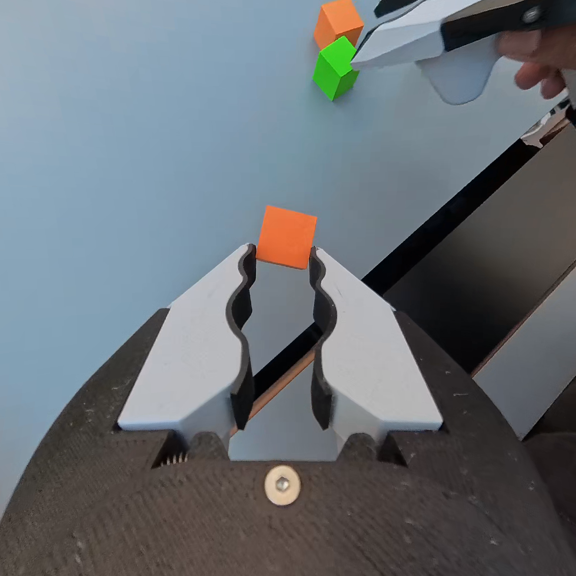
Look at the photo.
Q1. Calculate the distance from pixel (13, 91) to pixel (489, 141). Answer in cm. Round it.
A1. 38

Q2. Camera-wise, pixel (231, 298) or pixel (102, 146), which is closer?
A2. pixel (231, 298)

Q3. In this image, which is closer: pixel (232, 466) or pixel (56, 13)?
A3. pixel (232, 466)

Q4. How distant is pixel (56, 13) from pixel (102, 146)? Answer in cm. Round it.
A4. 11

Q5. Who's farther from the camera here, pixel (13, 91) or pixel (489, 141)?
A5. pixel (489, 141)

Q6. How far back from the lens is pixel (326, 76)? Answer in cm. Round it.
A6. 23

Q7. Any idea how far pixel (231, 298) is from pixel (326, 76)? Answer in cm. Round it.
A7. 22

